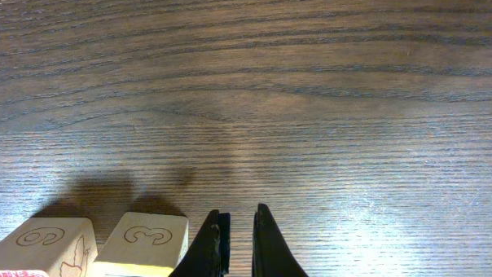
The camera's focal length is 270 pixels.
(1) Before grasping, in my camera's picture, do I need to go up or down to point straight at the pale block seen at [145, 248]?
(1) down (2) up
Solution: (1) down
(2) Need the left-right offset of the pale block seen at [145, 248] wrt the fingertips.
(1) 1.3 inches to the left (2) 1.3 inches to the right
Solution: (1) 1.3 inches to the left
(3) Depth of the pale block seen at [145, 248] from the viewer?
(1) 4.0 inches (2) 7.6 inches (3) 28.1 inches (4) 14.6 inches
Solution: (1) 4.0 inches
